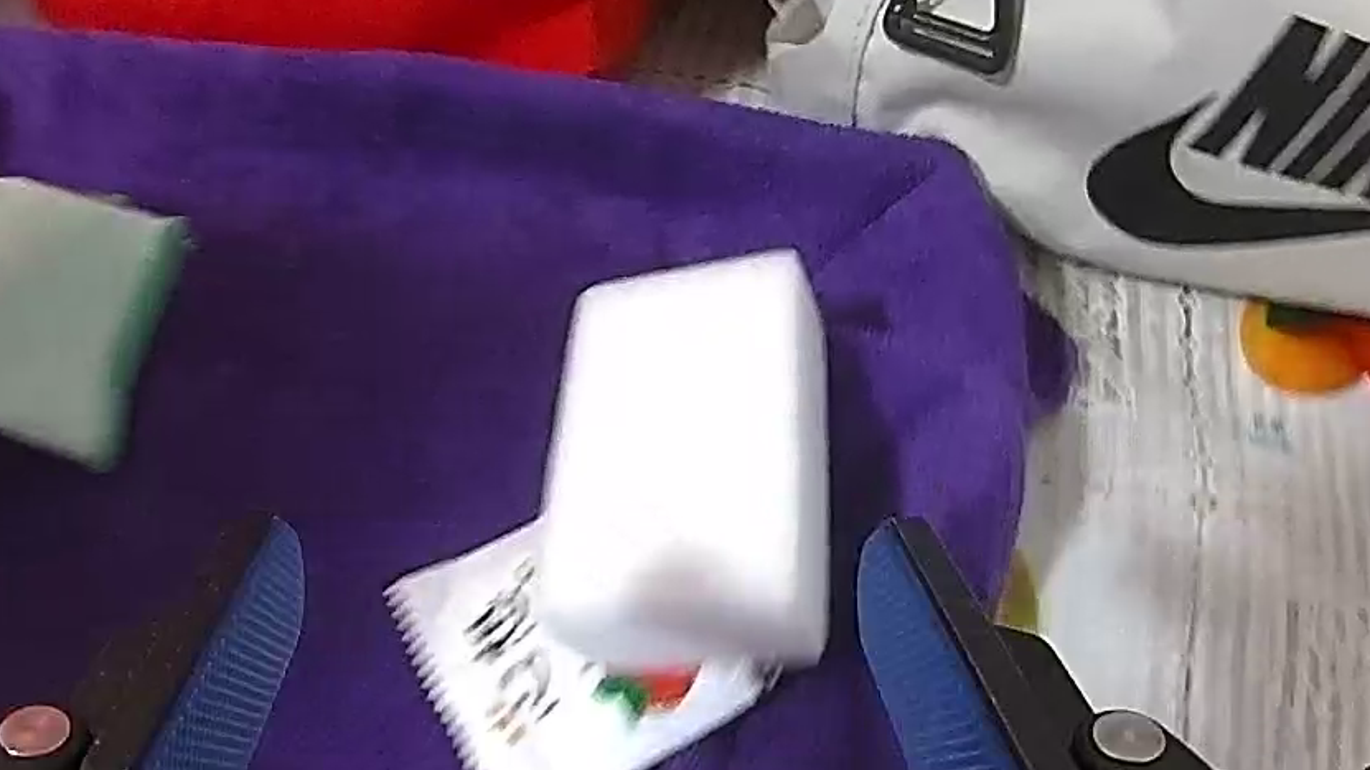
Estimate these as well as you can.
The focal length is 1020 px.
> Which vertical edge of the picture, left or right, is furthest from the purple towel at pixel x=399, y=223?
right
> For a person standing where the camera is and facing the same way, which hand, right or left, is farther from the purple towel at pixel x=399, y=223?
right
